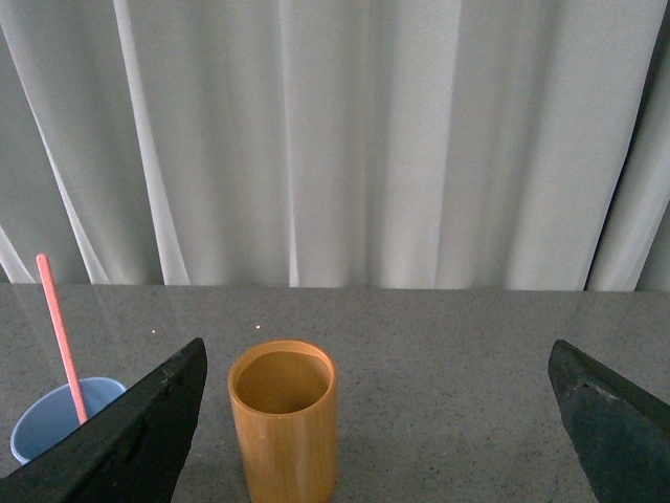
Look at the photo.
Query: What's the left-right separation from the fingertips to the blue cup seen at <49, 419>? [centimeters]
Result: Left 24cm
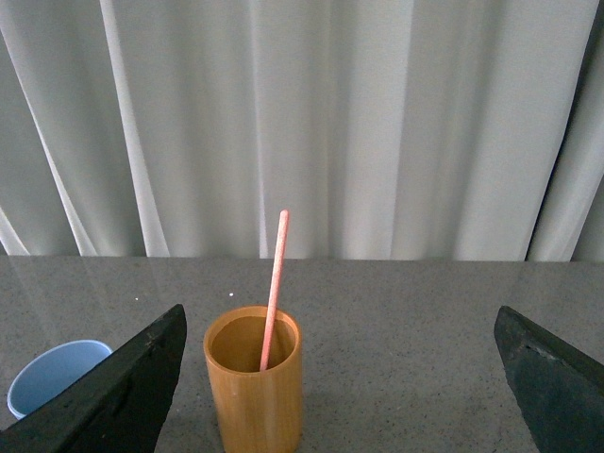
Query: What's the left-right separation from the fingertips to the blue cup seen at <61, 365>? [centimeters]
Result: Left 23cm
